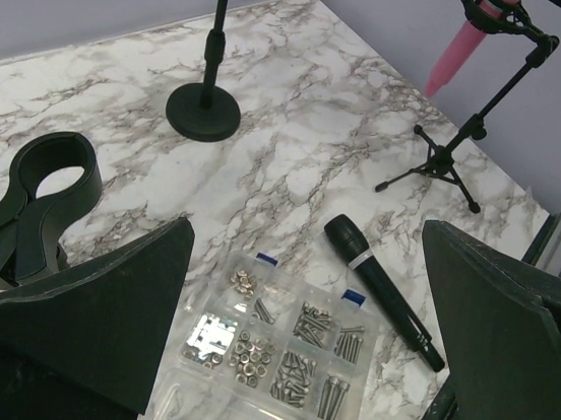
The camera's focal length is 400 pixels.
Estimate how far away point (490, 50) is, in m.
0.756
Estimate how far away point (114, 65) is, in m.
0.601
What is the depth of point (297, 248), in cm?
54.1
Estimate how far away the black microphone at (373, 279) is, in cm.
50.5
